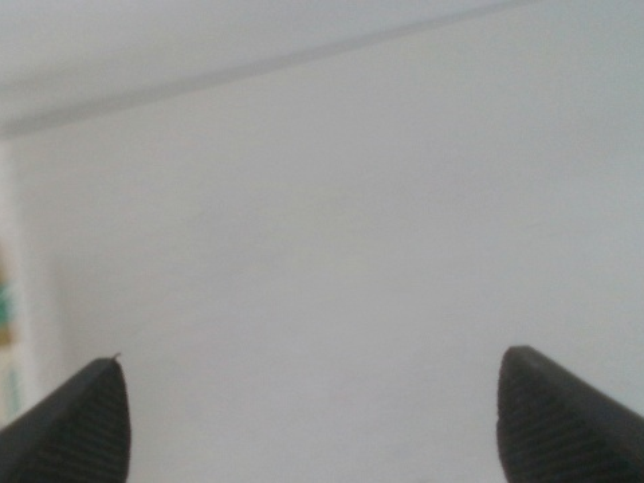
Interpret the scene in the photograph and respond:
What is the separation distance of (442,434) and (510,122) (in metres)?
0.28

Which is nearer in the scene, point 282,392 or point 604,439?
point 604,439

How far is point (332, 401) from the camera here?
0.45 metres

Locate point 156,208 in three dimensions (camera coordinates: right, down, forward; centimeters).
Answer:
(-13.4, -2.7, 48.7)

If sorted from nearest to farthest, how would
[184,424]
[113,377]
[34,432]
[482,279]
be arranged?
[34,432] → [113,377] → [184,424] → [482,279]

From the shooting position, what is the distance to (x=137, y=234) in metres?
0.48

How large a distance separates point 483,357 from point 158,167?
30.0 centimetres

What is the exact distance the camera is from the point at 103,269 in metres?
0.46

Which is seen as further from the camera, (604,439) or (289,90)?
(289,90)

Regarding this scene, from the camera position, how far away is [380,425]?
442 millimetres

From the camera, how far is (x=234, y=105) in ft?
1.75

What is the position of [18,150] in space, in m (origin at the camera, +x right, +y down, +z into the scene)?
(-0.254, -0.076, 0.499)

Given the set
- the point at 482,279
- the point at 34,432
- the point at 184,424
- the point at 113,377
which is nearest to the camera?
the point at 34,432

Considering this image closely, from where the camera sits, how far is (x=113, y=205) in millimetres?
485

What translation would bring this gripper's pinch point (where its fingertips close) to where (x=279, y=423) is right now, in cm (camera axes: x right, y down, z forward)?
(-2.8, 9.9, 31.6)

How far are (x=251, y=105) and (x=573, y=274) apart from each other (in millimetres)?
303

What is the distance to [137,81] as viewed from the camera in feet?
1.67

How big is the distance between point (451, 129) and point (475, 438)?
0.26m

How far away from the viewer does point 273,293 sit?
470mm

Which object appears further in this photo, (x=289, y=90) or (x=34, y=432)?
(x=289, y=90)

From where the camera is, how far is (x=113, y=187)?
0.49m

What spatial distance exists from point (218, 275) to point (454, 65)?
0.29m

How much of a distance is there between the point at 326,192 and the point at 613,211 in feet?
0.79

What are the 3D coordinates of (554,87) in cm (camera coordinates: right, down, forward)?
(21.1, -13.9, 56.5)

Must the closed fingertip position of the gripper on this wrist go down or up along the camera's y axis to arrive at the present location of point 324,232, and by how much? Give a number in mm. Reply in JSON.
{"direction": "up", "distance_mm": 38}

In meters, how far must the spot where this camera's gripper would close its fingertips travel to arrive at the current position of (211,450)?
0.34

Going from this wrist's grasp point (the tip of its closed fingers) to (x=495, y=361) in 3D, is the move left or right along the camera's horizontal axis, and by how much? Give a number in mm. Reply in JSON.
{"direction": "right", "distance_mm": 132}
